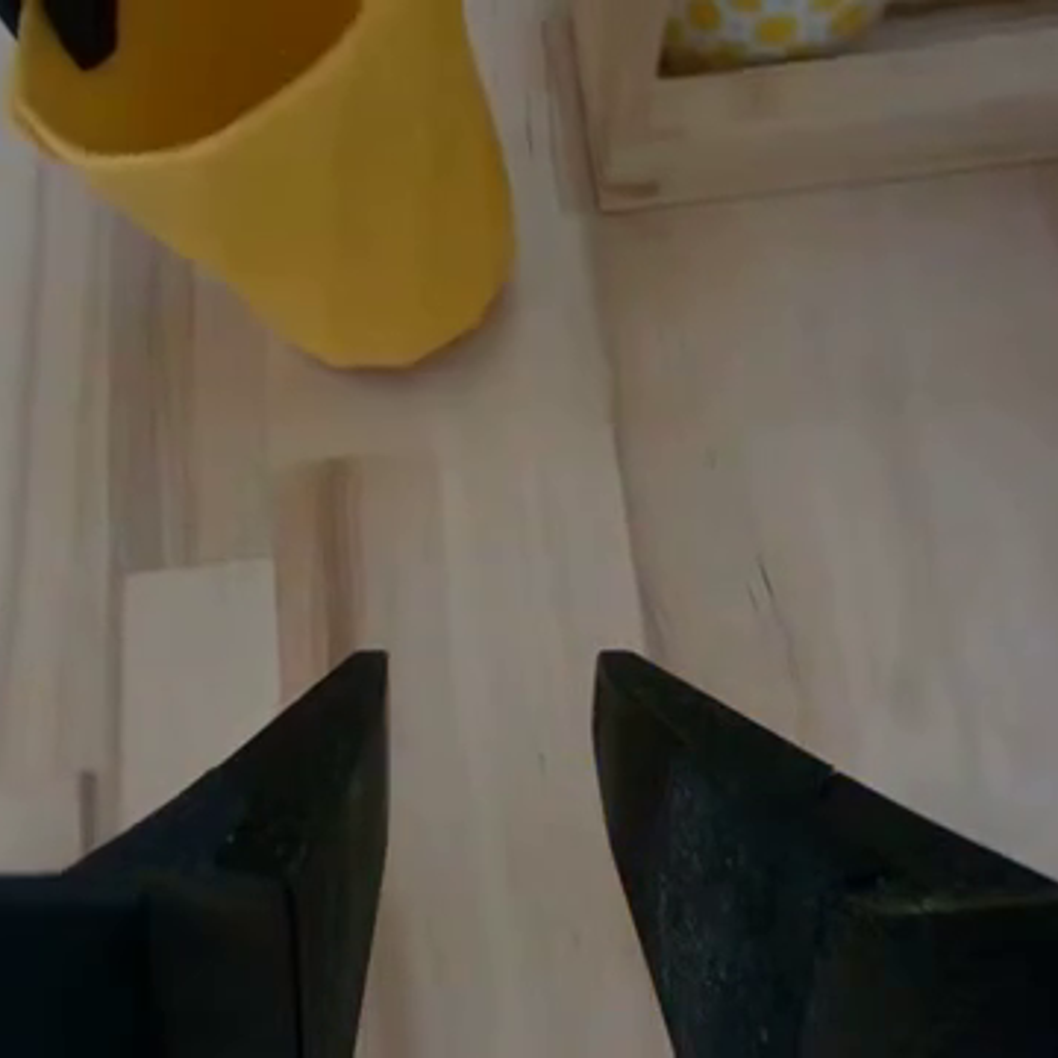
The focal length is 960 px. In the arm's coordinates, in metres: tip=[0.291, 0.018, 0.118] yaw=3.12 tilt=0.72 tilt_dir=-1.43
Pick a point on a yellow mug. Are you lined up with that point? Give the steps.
Yellow mug: pixel (274, 127)
Where the gripper would land if lowered vertically: (543, 807)
Gap right in the picture ≈ -0.040 m
Gap up in the picture ≈ 0.110 m
Picture right, in the arm's axes = (cos(yaw), sin(yaw)) = (cos(3.12), sin(3.12)) = (-1.000, 0.022)
Picture up, in the arm's axes = (-sin(yaw), cos(yaw)) = (-0.022, -1.000)
Move = gap right × picture right + gap up × picture up = -0.040 × (-1.000, 0.022) + 0.110 × (-0.022, -1.000) = (0.038, -0.111) m
Target = tip + move = (0.291, 0.018) + (0.038, -0.111) = (0.329, -0.093) m
Length of the move = √(0.038² + (-0.111)²) = 0.117 m
Lined up (within 0.02 m)? 0.117 ≥ 0.02, so no
